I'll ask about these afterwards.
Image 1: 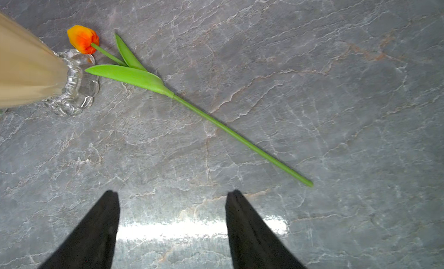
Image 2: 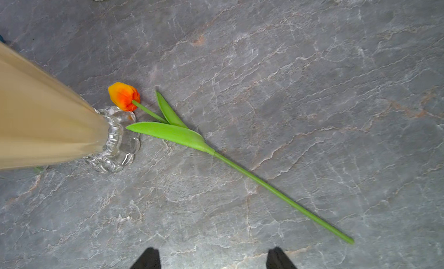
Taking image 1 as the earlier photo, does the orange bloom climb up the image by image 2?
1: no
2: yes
1: no
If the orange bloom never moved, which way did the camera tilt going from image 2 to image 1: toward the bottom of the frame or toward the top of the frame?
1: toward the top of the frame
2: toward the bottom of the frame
2: toward the bottom of the frame
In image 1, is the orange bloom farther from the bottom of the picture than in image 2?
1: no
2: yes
2: yes
